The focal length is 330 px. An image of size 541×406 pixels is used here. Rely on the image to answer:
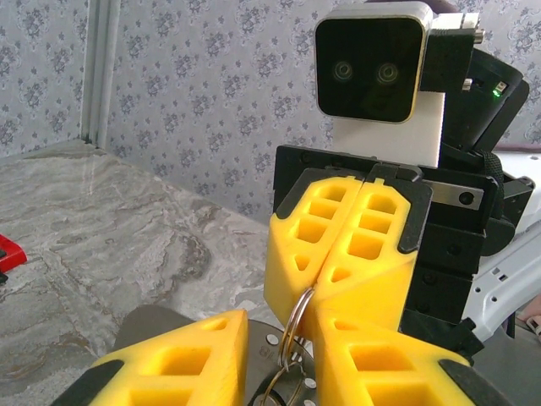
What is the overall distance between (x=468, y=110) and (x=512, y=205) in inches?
4.13

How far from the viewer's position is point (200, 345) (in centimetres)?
7.1

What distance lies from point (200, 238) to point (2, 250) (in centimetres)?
28.2

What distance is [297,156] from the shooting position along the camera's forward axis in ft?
0.532

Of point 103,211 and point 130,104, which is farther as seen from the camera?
point 130,104

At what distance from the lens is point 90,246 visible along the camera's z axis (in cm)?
49.1

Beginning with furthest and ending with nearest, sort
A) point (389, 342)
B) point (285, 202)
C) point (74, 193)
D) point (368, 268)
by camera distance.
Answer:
point (74, 193) → point (285, 202) → point (368, 268) → point (389, 342)

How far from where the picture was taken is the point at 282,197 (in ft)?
0.562

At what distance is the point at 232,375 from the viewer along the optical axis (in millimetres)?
66

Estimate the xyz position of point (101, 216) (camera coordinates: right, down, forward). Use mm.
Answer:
(-292, 23, 554)

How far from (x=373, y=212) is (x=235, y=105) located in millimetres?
639

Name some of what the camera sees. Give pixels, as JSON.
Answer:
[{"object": "keyring", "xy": [291, 320]}]

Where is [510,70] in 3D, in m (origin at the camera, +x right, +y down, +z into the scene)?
(0.134, -0.075, 0.186)

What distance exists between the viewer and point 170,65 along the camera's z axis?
0.712 metres

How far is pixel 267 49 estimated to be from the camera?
65.0cm

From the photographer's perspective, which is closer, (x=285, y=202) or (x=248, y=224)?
(x=285, y=202)

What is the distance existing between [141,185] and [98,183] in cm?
7.9

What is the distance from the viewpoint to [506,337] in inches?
25.31
